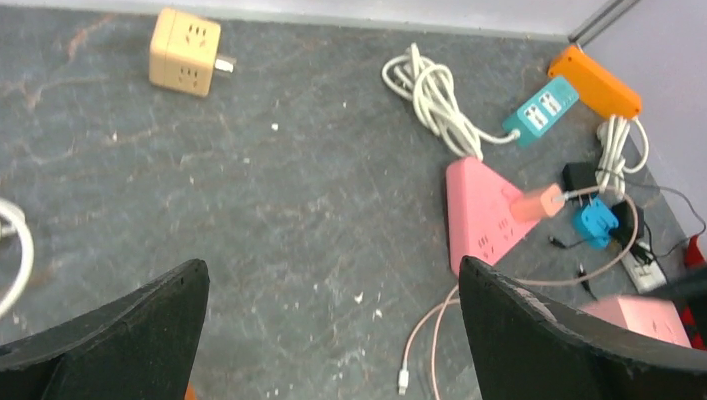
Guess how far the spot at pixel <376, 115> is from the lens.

around 53.7 centimetres

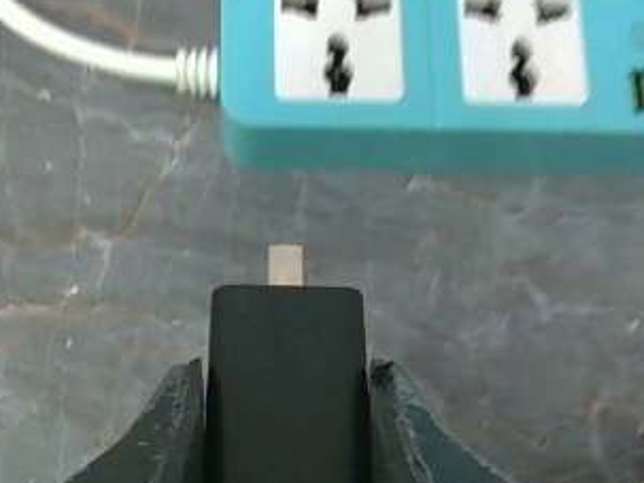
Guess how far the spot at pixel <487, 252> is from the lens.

around 26.4 centimetres

